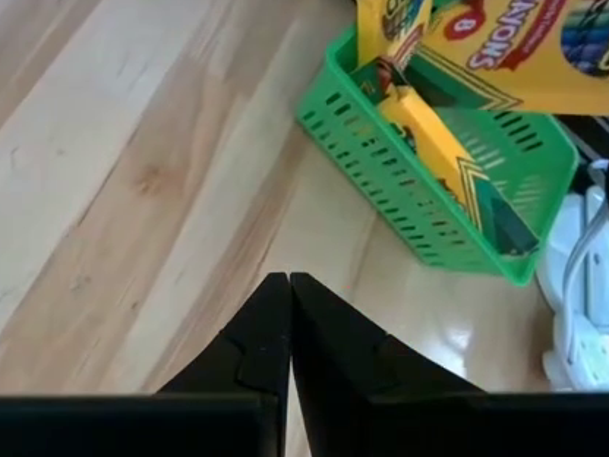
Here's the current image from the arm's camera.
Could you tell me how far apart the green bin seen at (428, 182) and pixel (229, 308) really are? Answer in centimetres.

approx 11.2 cm

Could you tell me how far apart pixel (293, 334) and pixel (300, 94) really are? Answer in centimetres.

approx 21.0 cm

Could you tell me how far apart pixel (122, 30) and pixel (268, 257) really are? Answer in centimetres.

approx 13.3 cm

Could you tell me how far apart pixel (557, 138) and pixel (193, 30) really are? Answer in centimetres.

approx 22.3 cm

